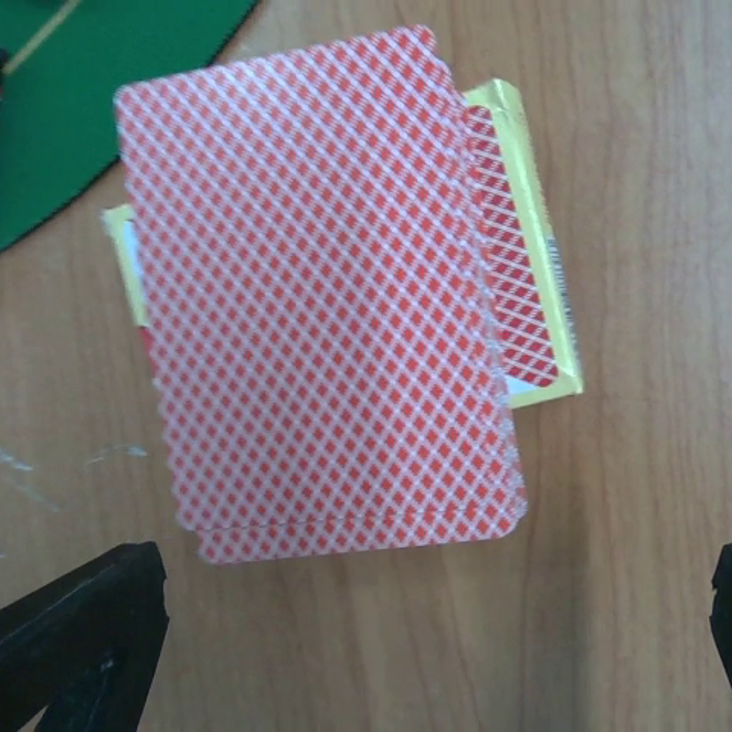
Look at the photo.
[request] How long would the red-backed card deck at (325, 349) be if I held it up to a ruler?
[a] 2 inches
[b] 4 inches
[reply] b
